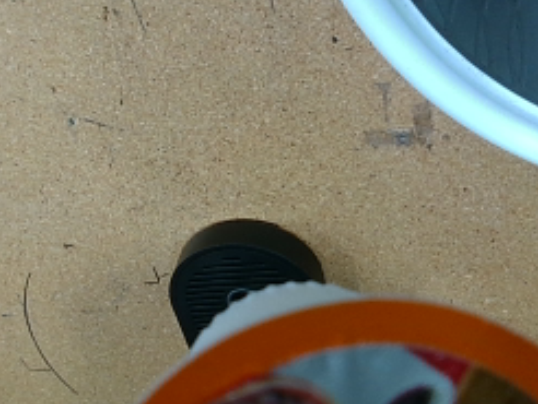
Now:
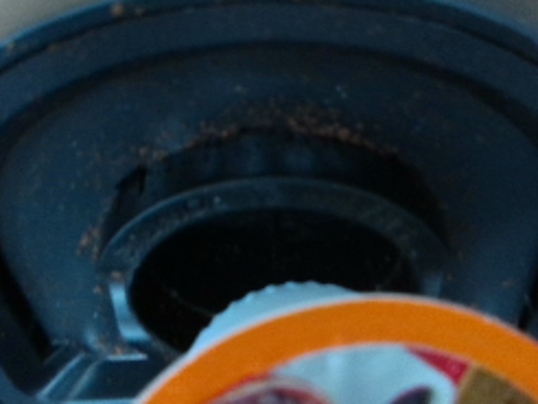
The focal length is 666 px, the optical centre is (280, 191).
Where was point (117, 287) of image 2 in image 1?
out of view
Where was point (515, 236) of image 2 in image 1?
out of view
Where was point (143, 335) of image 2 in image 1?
out of view
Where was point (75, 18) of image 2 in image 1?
out of view
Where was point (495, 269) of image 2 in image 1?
out of view
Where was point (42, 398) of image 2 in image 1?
out of view
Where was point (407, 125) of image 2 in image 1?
out of view
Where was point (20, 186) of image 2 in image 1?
out of view
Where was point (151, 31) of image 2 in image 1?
out of view
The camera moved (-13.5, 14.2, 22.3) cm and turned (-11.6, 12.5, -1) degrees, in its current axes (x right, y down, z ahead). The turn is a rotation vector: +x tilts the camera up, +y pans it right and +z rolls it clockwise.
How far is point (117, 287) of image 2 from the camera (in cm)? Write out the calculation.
Same point in image 1: out of view, so can't triangulate
Estimated depth ≈ 10.9 cm
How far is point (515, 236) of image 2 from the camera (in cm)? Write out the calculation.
Same point in image 1: out of view, so can't triangulate
Estimated depth ≈ 11.2 cm
